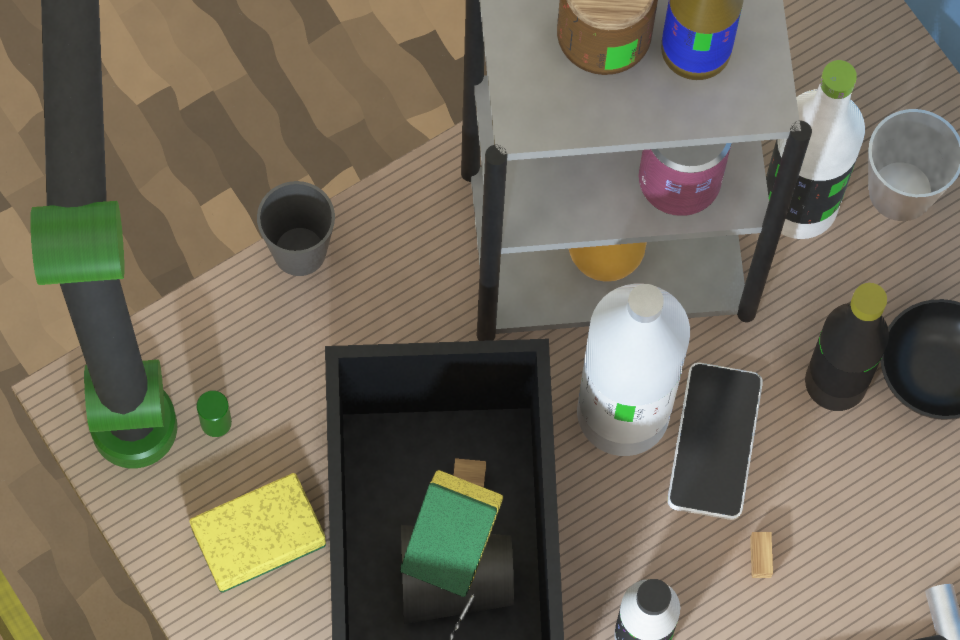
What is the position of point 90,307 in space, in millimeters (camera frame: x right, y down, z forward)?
(-316, -10, 2452)

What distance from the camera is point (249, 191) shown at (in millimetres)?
3803

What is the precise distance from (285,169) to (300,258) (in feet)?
3.276

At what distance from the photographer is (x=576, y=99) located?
2476mm

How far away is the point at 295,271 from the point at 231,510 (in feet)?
0.808

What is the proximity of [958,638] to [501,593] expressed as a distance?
0.422 meters

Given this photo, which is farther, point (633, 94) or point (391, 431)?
point (391, 431)

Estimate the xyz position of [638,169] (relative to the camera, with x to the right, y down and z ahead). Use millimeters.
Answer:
(141, -134, 2690)

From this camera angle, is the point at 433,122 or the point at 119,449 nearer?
the point at 119,449

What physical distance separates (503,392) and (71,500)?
1.017 m

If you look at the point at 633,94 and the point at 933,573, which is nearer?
the point at 633,94

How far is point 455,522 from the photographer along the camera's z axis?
2.651 m

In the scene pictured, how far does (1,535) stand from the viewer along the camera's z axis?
365.0cm

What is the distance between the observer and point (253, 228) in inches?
149.09

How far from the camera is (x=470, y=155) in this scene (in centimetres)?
286.9

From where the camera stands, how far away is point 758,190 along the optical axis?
8.810 ft

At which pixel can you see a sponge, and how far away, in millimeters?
(451, 533), 2656 millimeters

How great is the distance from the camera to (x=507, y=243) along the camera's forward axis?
2.664 meters
